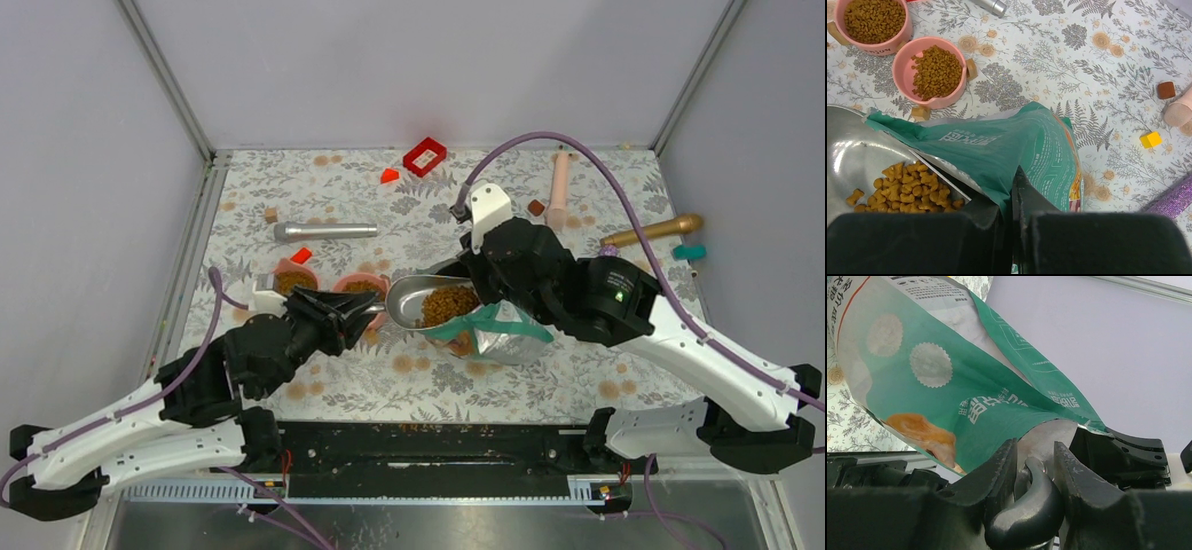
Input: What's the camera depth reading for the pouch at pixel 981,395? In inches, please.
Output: about 8.6 inches
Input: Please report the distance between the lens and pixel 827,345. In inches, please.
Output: about 14.9 inches
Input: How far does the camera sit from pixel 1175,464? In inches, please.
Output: about 10.5 inches
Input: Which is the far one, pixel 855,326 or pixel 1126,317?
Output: pixel 1126,317
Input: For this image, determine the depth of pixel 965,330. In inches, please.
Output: about 8.8 inches
